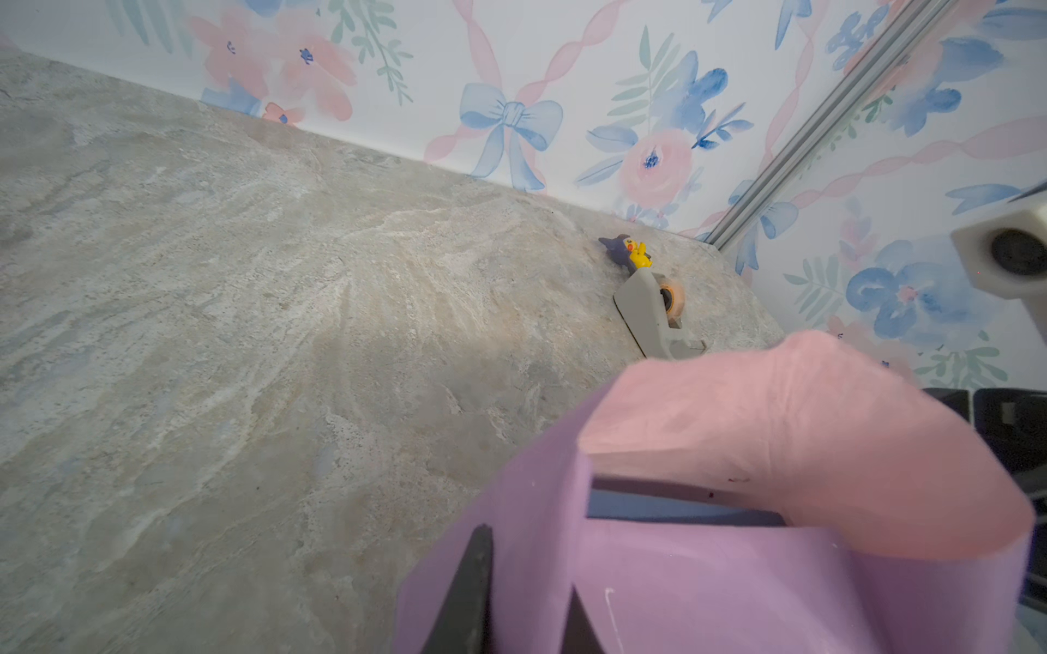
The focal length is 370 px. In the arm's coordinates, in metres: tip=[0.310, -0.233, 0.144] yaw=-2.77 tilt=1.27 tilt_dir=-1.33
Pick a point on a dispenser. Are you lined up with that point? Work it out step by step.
Dispenser: at (652, 314)
Going straight down, the gripper lands at: (407, 633)
Gap right in the picture ≈ 0.209 m
Gap up in the picture ≈ 0.269 m
Picture right, in the arm's axes = (cos(yaw), sin(yaw)) = (cos(-2.77), sin(-2.77)) = (-0.932, -0.363)
Picture up, in the arm's axes = (-sin(yaw), cos(yaw)) = (0.363, -0.932)
Move = gap right × picture right + gap up × picture up = 0.209 × (-0.932, -0.363) + 0.269 × (0.363, -0.932) = (-0.097, -0.327) m
Target = tip + move = (0.310, -0.233) + (-0.097, -0.327) = (0.213, -0.560) m
Length of the move = √((-0.097)² + (-0.327)²) = 0.341 m
Lined up (within 0.02 m)? 0.341 ≥ 0.02, so no
